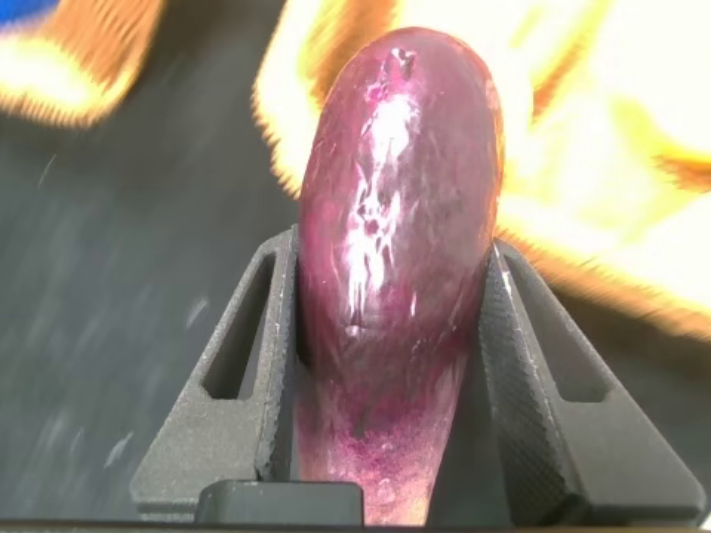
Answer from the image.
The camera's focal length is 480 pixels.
> Range to the purple eggplant at column 396, row 193, in metres? A rough figure will do.
0.09 meters.
> closest to cam between the point at column 86, row 96 and the point at column 485, row 105?
The point at column 485, row 105.
> How far into the scene is the point at column 182, row 428, counting from the camera, in metres? A rough figure will do.
0.07 meters.
> How far is the point at column 664, row 373 from me, looking through this camera, in metres? A rough figure will do.
0.24 meters.
